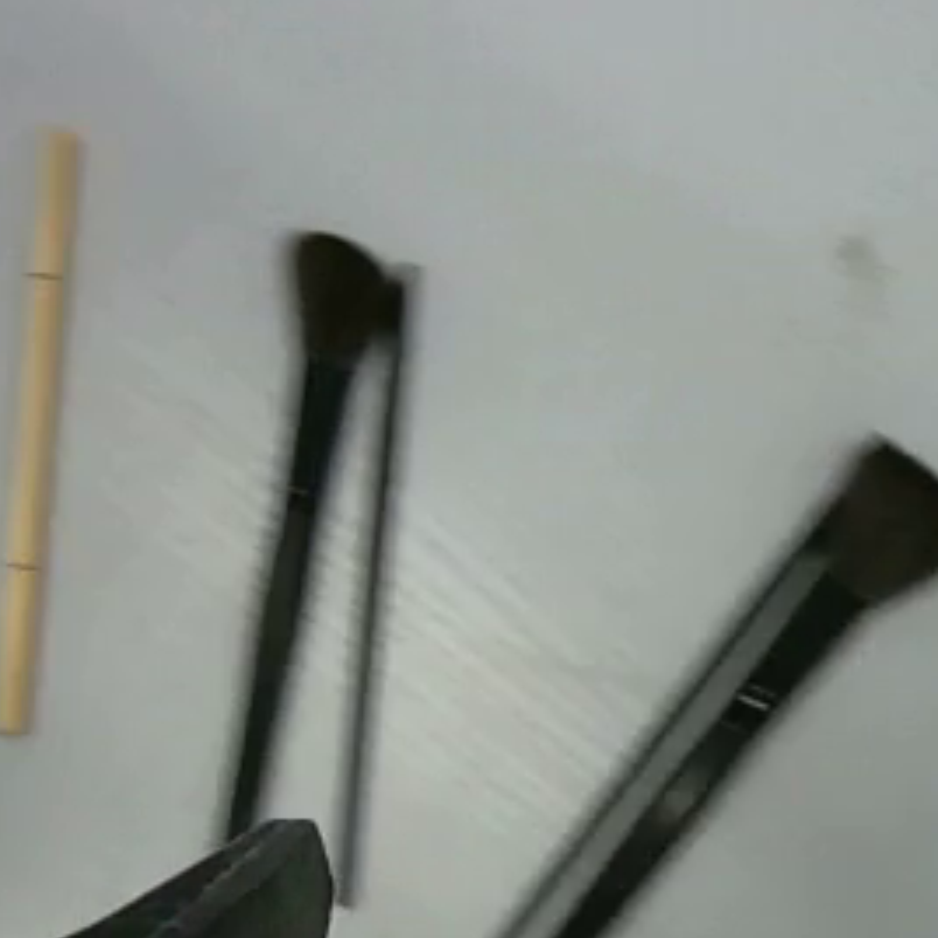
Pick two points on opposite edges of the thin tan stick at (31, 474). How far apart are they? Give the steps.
True span ≈ 15.3 cm
Edge pixels: (9, 733), (61, 130)
Span in pixels = √((61 - 9)² + (733 - 130)²) = 605 px
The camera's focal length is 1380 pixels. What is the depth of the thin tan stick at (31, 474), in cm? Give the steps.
Depth = focal length × true span / span in pixels = 1380 × 15.3 / 605 = 34.9 cm
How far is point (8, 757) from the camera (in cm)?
32.3
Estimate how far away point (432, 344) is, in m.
0.35
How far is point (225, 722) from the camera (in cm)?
33.0
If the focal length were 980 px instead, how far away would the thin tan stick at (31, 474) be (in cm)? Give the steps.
Depth = focal length × true span / span in pixels = 980 × 15.3 / 605 = 24.8 cm
